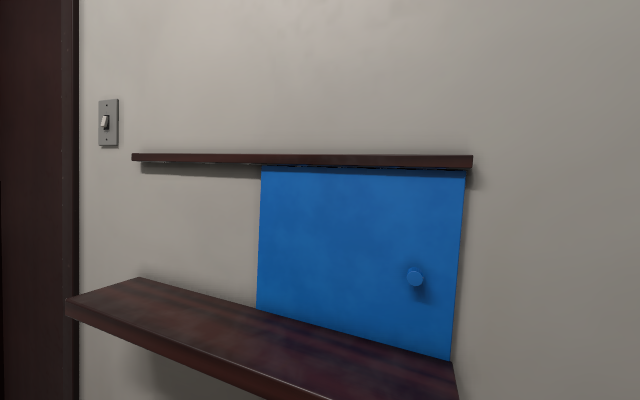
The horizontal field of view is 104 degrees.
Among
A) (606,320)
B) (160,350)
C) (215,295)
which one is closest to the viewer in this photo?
(606,320)

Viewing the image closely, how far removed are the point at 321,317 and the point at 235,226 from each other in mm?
237

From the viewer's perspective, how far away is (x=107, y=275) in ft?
2.164

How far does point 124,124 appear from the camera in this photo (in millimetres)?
615

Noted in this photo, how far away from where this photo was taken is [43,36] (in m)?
0.949

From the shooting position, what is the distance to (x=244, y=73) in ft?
1.581

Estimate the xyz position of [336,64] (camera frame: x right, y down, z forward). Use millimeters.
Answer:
(27, -223, 415)

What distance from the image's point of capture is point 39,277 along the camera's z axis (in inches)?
40.12

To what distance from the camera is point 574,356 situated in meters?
0.315

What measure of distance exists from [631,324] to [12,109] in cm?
188.8

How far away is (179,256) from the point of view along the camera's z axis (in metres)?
0.561

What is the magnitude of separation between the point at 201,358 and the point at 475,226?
427 mm

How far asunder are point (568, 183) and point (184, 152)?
25.53 inches

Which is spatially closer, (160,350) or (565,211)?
(565,211)

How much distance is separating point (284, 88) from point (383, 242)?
1.037 ft

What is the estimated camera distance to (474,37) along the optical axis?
343 millimetres

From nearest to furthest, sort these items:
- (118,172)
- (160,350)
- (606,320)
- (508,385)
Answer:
(606,320) → (508,385) → (160,350) → (118,172)

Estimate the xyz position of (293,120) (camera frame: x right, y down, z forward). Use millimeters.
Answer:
(-47, -141, 447)

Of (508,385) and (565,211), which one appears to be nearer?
(565,211)

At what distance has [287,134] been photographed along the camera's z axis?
17.81 inches

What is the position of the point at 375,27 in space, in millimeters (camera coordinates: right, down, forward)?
(86, -267, 390)

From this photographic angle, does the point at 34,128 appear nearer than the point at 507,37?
No

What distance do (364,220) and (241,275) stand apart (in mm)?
275
